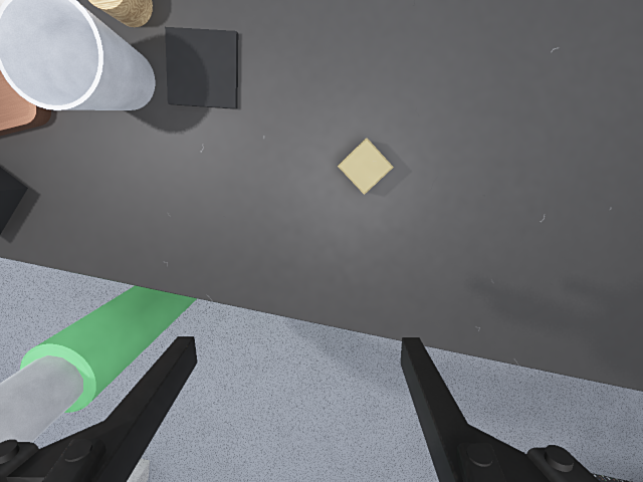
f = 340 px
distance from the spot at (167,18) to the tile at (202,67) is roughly 5.4 cm
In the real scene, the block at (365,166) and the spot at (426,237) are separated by 10.4 cm, point to point.
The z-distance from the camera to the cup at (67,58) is 29.2 cm.
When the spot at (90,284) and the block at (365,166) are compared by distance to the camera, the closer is the block at (365,166).
